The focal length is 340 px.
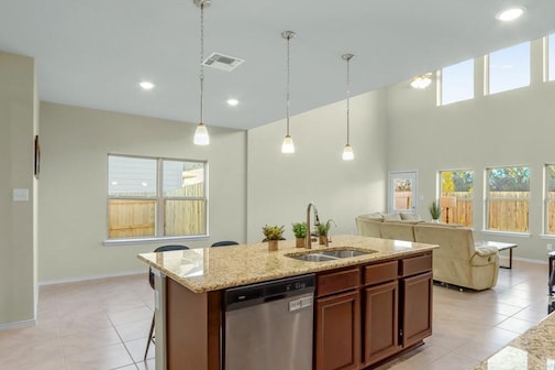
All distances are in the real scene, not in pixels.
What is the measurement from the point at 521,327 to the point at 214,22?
403cm

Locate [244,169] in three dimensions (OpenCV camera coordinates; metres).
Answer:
(-0.67, -0.32, 6.95)

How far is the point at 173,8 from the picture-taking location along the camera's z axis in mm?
2615

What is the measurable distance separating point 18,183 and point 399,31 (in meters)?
3.83

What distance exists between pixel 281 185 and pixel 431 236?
3464 mm

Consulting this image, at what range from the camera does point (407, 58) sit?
11.4ft

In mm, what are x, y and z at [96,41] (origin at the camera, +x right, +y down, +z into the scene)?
(-1622, -1278, 3130)

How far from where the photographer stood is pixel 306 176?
791 centimetres

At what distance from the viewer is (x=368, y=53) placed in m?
3.36

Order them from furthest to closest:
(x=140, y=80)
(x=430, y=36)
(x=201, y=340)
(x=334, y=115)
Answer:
(x=334, y=115) → (x=140, y=80) → (x=430, y=36) → (x=201, y=340)

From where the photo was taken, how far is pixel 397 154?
9423 mm

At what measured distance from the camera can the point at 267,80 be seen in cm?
412

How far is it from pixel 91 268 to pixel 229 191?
2692 millimetres

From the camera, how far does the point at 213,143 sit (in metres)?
6.54

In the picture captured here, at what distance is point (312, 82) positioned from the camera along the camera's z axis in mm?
4175

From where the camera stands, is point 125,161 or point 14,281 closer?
point 14,281

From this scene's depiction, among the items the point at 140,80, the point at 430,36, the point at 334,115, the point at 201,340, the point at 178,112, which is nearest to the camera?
the point at 201,340

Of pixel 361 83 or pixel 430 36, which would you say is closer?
pixel 430 36

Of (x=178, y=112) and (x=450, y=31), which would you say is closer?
(x=450, y=31)

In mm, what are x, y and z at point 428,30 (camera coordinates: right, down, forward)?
(1257, -1282, 2878)

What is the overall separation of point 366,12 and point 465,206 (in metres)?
6.78

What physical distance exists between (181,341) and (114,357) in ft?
4.13

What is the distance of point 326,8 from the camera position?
260cm
